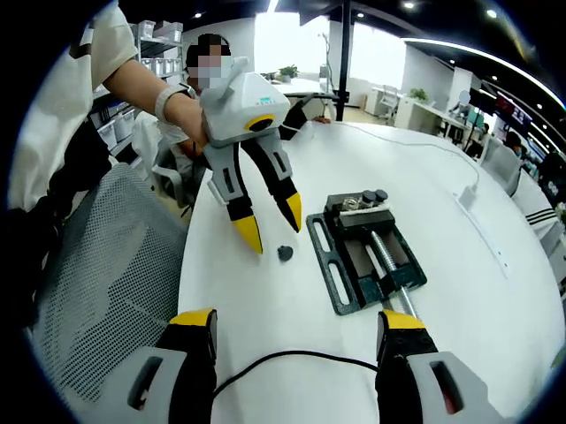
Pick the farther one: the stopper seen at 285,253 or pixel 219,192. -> the stopper seen at 285,253
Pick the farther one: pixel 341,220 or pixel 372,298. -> pixel 341,220
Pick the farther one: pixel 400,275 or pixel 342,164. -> pixel 342,164
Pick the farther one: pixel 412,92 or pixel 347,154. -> pixel 412,92
